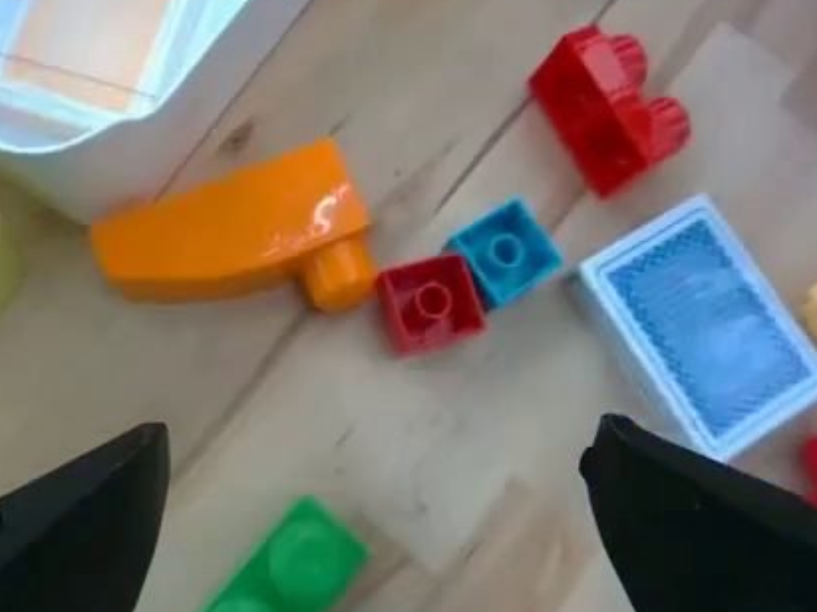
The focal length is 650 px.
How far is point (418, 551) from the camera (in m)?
0.240
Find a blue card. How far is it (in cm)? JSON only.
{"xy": [732, 368], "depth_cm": 24.6}
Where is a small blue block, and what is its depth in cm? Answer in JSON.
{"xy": [505, 247], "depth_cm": 24.9}
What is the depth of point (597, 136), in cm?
26.2
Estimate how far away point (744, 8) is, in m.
0.303
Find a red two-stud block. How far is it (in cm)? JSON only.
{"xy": [621, 132], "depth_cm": 25.0}
